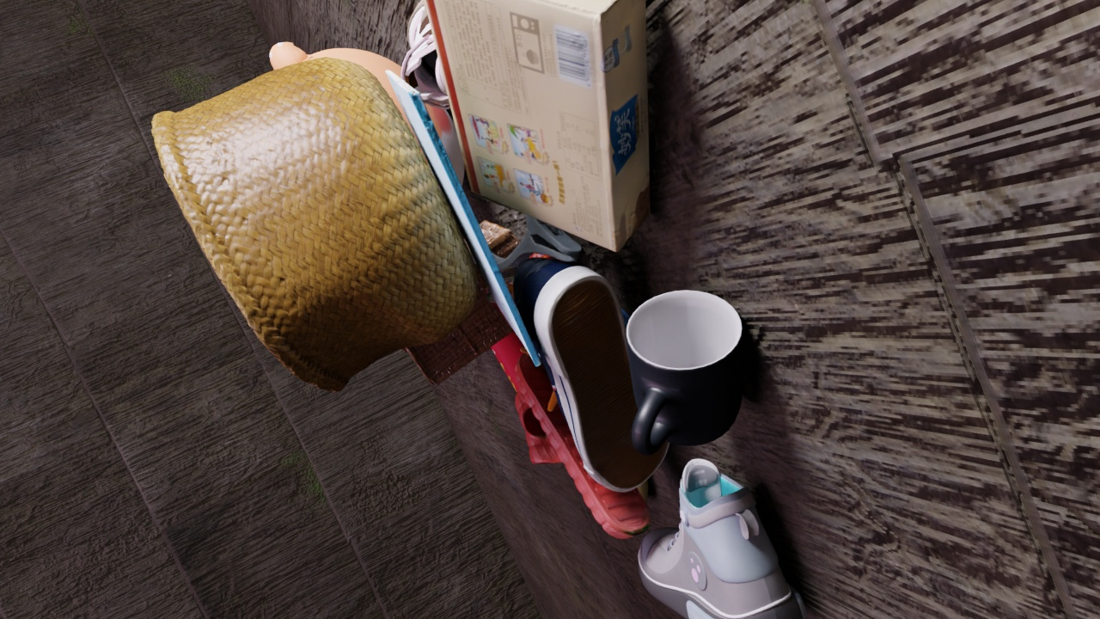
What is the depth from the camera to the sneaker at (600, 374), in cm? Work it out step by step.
Opposite edges: (546, 258), (641, 485)
Actual size across the line of sight: about 24.5 cm
Size in the image = sqrt((641 - 546)^2 + (485 - 258)^2) = 246 px
Focal length: about 790 px
Distance from the camera = focal length * actual size / size in the image = 790 * 24.5 / 246 = 78.7 cm
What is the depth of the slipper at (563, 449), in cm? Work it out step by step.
Opposite edges: (515, 368), (645, 529)
Actual size across the line of sight: about 23.2 cm
Size in the image = sqrt((645 - 515)^2 + (529 - 368)^2) = 207 px
Distance from the camera = focal length * actual size / size in the image = 790 * 23.2 / 207 = 88.5 cm
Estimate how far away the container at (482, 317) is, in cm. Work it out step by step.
Opposite edges: (514, 237), (431, 383)
Actual size across the line of sight: about 21.4 cm
Size in the image = sqrt((514 - 431)^2 + (383 - 237)^2) = 168 px
Distance from the camera = focal length * actual size / size in the image = 790 * 21.4 / 168 = 100.6 cm
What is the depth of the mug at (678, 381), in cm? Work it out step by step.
Opposite edges: (685, 289), (684, 446)
Actual size across the line of sight: about 11.9 cm
Size in the image = sqrt((685 - 684)^2 + (446 - 289)^2) = 157 px
Distance from the camera = focal length * actual size / size in the image = 790 * 11.9 / 157 = 59.9 cm
